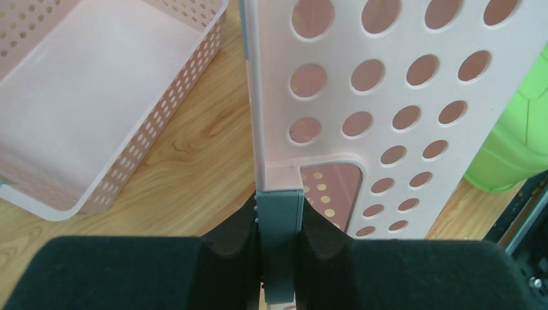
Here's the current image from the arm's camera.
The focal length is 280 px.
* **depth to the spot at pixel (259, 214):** 3.8 inches.
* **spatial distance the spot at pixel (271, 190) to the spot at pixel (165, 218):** 10.8 inches.
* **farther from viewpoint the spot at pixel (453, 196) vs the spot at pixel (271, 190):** The spot at pixel (453, 196).
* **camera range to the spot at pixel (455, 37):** 3.6 inches.
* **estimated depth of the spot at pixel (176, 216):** 13.0 inches.
